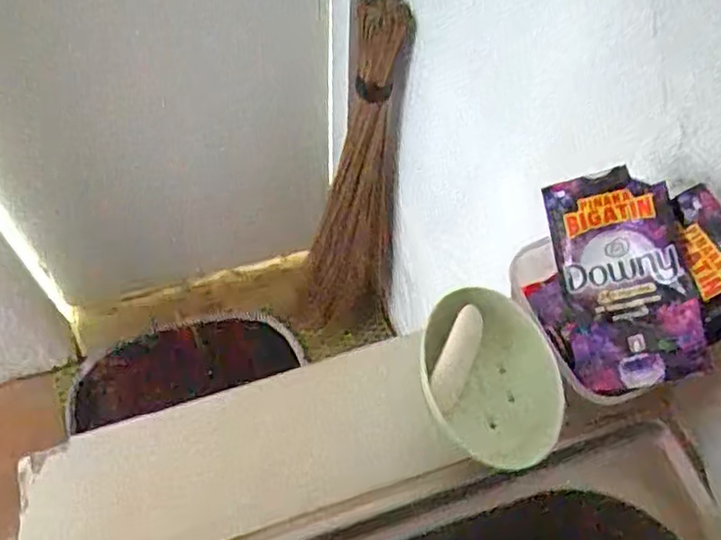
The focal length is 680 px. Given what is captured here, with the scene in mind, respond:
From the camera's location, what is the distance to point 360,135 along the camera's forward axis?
1.201 metres

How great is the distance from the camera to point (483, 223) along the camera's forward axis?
56.46 inches

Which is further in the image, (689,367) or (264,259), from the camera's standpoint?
(264,259)

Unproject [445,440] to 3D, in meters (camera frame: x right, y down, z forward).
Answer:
(0.058, 0.117, 0.469)

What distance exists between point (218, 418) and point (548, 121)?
3.200ft

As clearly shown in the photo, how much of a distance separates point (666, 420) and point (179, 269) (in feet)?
3.893

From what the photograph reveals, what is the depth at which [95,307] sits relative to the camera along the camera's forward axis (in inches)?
59.60

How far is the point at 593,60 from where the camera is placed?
116.7 centimetres

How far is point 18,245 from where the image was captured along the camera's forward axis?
1.198 metres

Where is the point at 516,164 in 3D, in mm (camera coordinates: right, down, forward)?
(305, -207, 1341)

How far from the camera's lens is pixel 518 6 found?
3.506ft

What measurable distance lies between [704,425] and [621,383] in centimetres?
7.5

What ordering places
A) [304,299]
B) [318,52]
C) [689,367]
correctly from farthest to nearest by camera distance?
[304,299] > [318,52] > [689,367]

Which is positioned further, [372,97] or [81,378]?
[81,378]

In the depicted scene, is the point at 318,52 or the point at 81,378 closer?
the point at 318,52

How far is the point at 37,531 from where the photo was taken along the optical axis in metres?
0.437

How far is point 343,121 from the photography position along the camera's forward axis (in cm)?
118.5

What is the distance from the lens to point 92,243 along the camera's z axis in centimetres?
137.0

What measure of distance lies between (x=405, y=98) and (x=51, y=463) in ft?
2.771

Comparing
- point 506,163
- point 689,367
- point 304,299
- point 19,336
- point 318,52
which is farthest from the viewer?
point 304,299

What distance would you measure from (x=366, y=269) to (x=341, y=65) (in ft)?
1.752

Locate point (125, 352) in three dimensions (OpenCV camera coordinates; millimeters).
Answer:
(-493, 173, 1420)

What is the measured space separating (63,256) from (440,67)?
0.857 metres
